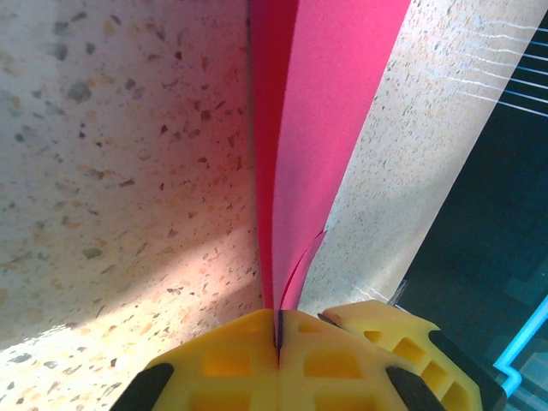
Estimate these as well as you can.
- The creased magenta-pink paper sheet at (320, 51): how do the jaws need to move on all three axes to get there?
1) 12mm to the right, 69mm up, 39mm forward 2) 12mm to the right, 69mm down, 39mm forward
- 1
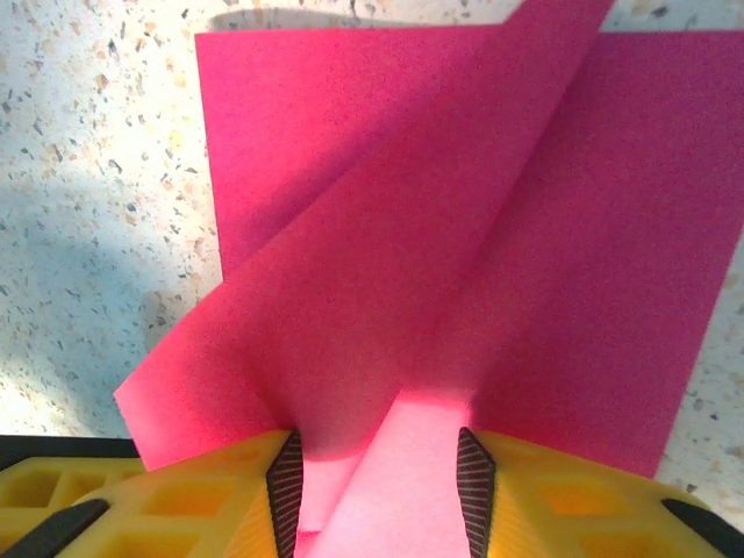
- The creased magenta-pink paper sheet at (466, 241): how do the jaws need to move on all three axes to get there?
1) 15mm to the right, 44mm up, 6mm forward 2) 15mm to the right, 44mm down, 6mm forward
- 1
